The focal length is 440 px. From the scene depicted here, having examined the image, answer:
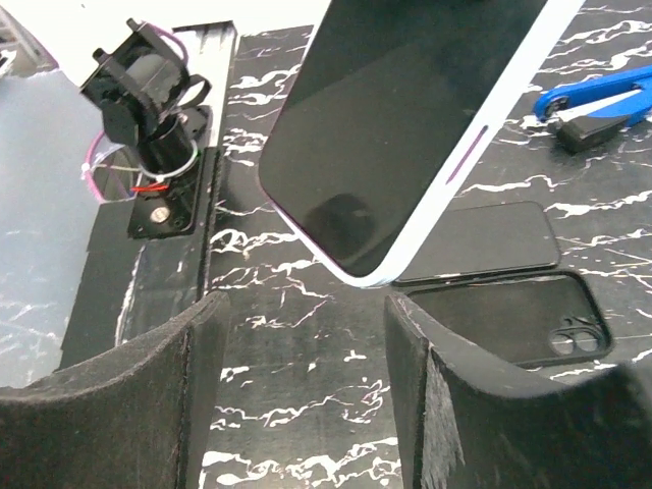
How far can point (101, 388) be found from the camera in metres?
0.07

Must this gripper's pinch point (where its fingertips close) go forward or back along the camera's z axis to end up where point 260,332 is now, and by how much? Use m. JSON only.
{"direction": "forward", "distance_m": 0.223}

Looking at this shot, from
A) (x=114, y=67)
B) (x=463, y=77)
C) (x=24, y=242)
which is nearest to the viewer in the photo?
(x=463, y=77)

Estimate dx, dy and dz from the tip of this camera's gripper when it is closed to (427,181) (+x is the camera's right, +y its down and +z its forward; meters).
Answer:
(0.035, -0.036, -0.028)

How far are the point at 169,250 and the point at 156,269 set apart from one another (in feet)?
0.08

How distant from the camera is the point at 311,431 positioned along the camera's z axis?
1.054ft

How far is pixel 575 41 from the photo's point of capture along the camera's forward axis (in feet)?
1.77

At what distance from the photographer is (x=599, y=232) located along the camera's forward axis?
384 millimetres

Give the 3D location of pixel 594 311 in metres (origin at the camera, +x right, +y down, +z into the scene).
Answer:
(0.210, 0.052, 0.342)

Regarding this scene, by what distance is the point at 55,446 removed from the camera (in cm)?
5.4

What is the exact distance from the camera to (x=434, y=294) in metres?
0.37

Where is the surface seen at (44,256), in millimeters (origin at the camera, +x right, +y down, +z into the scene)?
(-291, 12, 453)

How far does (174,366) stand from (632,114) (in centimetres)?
49.3

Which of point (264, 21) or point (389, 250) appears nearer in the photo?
point (389, 250)

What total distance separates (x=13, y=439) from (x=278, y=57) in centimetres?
62.0

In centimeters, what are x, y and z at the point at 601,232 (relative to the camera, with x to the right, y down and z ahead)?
(24.2, -1.0, 38.4)

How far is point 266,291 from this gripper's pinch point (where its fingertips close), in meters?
0.25

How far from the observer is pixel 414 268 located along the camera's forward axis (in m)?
0.39

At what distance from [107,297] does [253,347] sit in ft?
0.51

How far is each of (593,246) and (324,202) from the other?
32.7 centimetres

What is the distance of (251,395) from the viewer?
34.2 cm

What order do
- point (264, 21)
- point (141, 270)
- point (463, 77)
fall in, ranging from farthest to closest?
point (264, 21), point (141, 270), point (463, 77)

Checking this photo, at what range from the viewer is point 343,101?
0.466 ft

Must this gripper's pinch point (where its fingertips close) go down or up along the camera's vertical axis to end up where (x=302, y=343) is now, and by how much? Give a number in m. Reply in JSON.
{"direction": "down", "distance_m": 0.062}

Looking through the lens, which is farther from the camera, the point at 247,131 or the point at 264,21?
the point at 264,21

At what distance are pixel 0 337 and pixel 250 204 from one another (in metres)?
0.26

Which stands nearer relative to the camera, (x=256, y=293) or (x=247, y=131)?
(x=256, y=293)
